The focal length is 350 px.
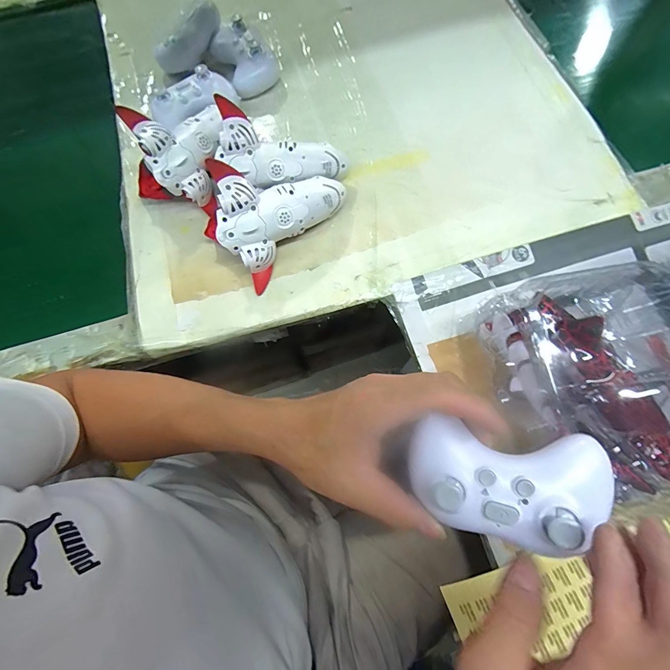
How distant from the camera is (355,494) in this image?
8.98 inches

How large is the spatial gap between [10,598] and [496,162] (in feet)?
1.864

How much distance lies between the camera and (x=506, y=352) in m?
0.313

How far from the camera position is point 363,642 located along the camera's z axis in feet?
1.388

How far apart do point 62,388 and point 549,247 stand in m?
0.523

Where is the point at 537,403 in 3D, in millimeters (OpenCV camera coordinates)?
(180, 61, 309)

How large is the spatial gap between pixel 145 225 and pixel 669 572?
536 mm

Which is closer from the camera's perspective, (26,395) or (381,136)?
(26,395)

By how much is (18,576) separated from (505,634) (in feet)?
0.822

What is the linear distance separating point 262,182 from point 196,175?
0.081m

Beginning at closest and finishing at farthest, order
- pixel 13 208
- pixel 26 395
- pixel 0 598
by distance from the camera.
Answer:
pixel 0 598
pixel 26 395
pixel 13 208

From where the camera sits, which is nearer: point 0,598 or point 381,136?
point 0,598

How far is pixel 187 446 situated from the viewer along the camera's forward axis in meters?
0.305

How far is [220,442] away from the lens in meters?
0.279

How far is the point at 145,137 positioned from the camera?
1.231 feet

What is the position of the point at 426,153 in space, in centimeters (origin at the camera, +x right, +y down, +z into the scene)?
(11.9, -23.6, 45.0)

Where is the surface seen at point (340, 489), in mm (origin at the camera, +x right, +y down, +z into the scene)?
(4, 104, 232)

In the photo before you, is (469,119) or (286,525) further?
(469,119)

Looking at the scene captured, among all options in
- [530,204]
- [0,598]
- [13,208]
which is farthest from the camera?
[13,208]

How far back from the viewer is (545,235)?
1.328 ft

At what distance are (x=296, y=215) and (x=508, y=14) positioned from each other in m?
0.501

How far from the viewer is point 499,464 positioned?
210 millimetres

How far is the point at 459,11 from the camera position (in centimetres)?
53.8
